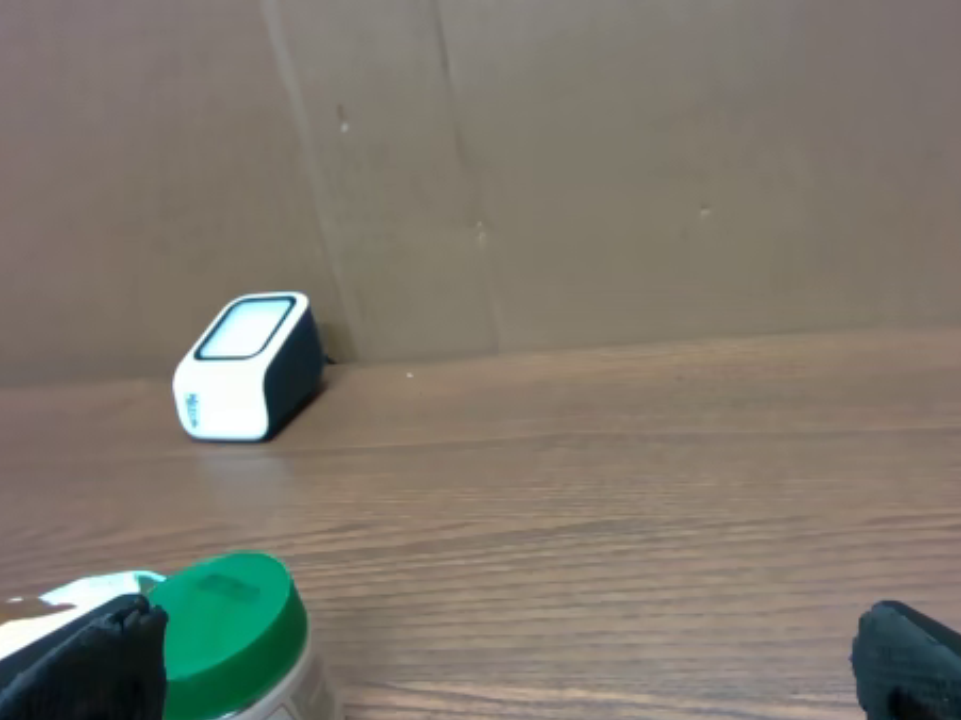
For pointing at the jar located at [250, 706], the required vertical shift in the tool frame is down.
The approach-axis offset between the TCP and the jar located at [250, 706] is 4 in.
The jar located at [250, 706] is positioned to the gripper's left.
